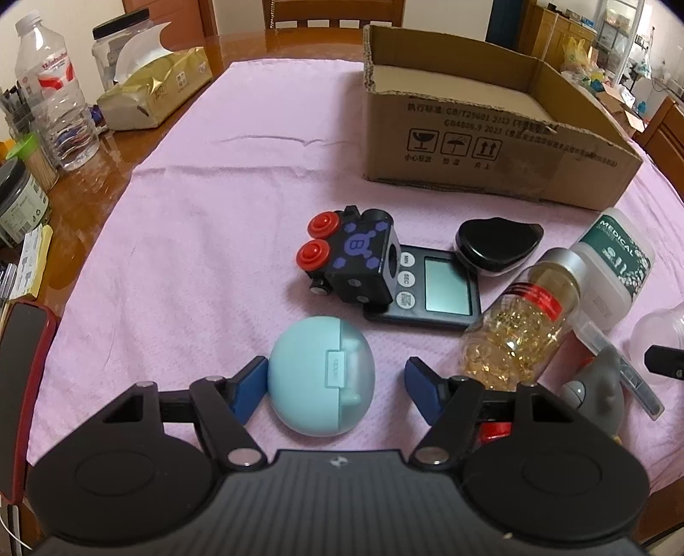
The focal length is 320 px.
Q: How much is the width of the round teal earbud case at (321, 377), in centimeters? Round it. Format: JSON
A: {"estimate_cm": 5}
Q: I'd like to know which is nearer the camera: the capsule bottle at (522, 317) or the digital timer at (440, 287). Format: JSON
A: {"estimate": "capsule bottle"}
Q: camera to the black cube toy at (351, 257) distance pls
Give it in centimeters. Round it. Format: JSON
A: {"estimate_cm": 15}
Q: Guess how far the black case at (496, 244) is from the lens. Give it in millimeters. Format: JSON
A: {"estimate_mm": 178}
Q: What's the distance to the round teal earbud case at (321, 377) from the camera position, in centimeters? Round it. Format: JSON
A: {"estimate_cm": 13}
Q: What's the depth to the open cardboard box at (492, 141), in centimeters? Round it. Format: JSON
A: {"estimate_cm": 18}
